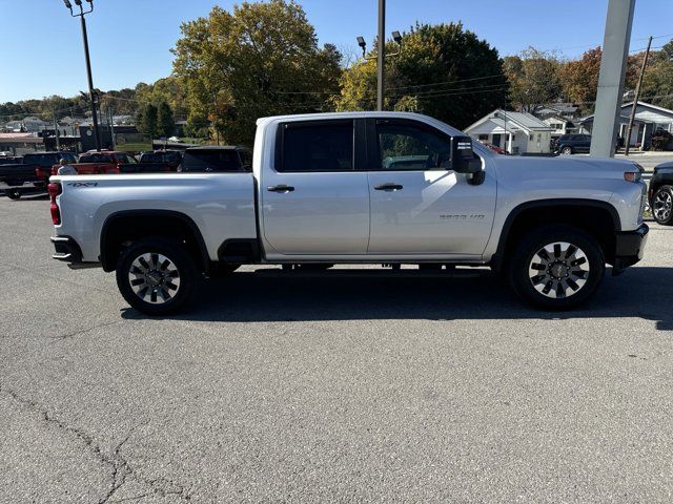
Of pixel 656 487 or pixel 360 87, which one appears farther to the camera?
pixel 360 87

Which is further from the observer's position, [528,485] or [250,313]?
[250,313]

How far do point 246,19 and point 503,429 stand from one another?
1847 inches

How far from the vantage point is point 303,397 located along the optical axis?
3.62m

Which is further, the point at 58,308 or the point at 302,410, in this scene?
the point at 58,308

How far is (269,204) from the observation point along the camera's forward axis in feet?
16.8

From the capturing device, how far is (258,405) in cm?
352

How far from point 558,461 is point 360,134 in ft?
11.4

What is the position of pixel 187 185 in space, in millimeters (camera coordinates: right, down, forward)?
(-1520, -682, 5184)

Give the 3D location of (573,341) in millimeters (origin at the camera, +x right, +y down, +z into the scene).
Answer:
(2092, 793, 4477)

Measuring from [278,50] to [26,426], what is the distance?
45.9 meters

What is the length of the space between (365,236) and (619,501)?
10.4ft

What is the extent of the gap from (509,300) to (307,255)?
233 cm

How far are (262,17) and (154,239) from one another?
144 feet

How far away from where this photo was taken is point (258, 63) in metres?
44.2

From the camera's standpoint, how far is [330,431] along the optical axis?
3180 mm

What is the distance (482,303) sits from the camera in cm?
560

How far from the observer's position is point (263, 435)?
3.16 meters

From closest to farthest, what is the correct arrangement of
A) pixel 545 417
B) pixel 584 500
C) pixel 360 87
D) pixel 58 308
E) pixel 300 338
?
pixel 584 500, pixel 545 417, pixel 300 338, pixel 58 308, pixel 360 87

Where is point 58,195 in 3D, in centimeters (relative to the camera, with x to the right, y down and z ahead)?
(-294, -59, 536)

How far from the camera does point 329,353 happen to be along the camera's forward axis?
438 centimetres

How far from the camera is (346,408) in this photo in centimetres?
344

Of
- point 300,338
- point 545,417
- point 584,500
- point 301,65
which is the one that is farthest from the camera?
point 301,65
